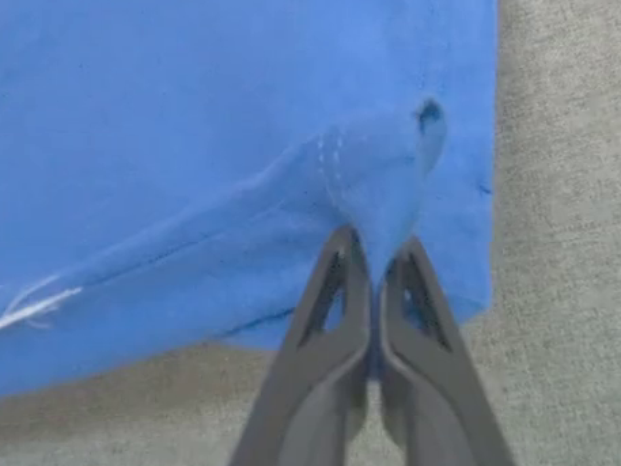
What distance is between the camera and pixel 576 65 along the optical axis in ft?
0.560

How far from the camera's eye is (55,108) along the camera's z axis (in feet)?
0.789

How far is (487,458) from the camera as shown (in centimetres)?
6.6

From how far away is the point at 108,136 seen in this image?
0.221 metres

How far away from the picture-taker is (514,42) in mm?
180

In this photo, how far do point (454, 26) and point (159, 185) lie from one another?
0.097 m

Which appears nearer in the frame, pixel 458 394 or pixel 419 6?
pixel 458 394

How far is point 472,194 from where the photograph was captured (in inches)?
6.48

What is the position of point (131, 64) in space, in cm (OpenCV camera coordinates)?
(-6.1, -5.8, 22.9)

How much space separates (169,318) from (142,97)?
0.089 meters

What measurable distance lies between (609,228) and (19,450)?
0.192 meters

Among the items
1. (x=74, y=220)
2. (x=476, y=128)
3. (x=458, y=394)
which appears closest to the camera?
(x=458, y=394)

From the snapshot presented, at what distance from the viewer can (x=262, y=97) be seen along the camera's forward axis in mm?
194

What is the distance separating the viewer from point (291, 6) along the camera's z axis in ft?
0.661

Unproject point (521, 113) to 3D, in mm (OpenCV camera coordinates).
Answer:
(56, -32, 174)

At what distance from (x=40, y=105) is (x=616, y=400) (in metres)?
0.209

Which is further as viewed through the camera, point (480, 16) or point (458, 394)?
point (480, 16)

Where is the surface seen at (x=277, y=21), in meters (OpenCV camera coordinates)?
(-0.010, -0.065, 0.202)

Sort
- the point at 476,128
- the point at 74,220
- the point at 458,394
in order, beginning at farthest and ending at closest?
the point at 74,220 > the point at 476,128 > the point at 458,394

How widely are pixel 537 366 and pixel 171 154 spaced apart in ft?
0.392

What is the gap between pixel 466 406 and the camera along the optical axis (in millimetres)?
72

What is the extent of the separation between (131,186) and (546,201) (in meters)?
0.121

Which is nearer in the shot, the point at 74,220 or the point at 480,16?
the point at 480,16
